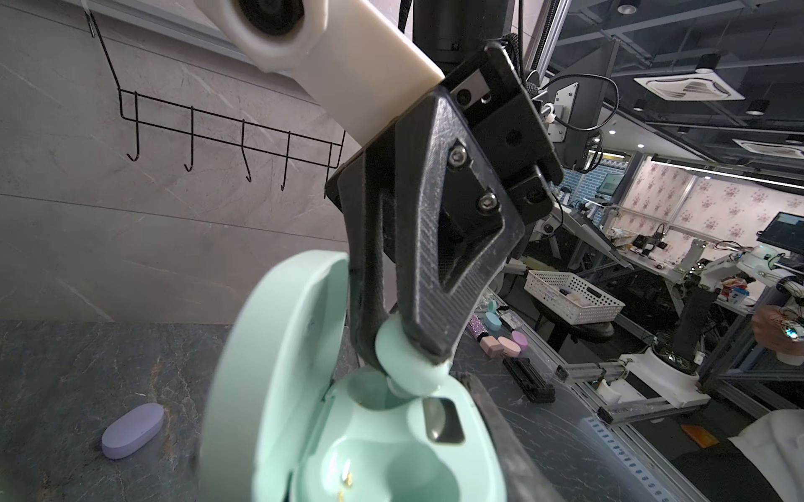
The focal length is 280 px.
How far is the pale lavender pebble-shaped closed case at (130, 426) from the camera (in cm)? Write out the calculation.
Actual size ≈ 4.4 cm
Edges: (123, 415), (143, 445)
Size in pixels = sqrt((143 - 123)^2 + (445 - 415)^2) = 36 px
Depth = focal length * actual size / size in pixels = 280 * 4.4 / 36 = 34.2 cm
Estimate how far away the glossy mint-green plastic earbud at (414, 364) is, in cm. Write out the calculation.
Actual size ≈ 2.0 cm
Edges: (378, 331), (439, 387)
Size in pixels = sqrt((439 - 378)^2 + (387 - 331)^2) = 83 px
Depth = focal length * actual size / size in pixels = 280 * 2.0 / 83 = 6.7 cm
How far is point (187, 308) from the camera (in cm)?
59.5
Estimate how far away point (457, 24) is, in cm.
14.7
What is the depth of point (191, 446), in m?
0.367
